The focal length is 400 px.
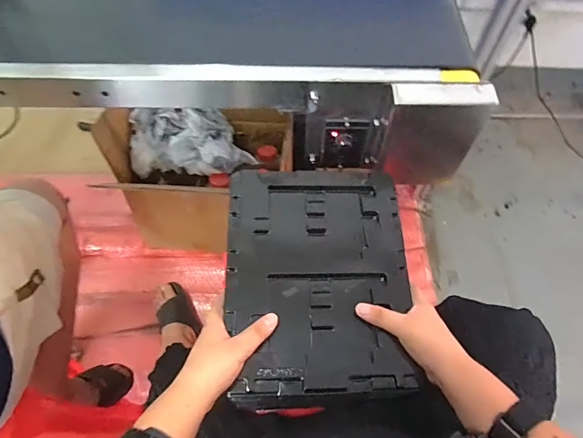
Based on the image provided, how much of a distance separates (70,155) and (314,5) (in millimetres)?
1127

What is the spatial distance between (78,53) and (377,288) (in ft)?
2.836

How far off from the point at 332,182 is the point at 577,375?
1.035 m

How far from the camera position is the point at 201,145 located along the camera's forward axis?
0.984 metres

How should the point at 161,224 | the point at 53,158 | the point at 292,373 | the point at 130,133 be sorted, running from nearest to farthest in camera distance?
the point at 292,373, the point at 130,133, the point at 161,224, the point at 53,158

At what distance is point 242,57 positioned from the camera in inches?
40.44

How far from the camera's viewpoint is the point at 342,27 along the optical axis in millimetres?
849

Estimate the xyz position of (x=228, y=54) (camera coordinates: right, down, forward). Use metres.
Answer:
(-0.156, -0.407, 1.024)

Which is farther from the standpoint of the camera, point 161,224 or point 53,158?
point 53,158

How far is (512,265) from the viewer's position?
1308 mm

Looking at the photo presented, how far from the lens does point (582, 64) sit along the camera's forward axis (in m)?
1.551

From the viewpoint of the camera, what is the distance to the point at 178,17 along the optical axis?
0.963 m

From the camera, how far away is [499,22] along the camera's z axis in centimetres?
77.1

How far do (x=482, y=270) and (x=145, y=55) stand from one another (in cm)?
115.6

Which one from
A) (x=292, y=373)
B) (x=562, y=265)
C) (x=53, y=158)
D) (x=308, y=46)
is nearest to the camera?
(x=292, y=373)

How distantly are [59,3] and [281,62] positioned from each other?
48.0cm

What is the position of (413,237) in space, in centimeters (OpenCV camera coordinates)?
(38.9, 5.9, 127.2)

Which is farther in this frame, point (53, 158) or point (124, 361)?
point (53, 158)

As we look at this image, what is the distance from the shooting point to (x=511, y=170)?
1.417 meters

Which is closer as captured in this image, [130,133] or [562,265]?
[130,133]

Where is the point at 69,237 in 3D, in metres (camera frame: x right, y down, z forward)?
(-0.442, 0.037, 0.821)

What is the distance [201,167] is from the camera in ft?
3.332

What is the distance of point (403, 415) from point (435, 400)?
4.1 cm
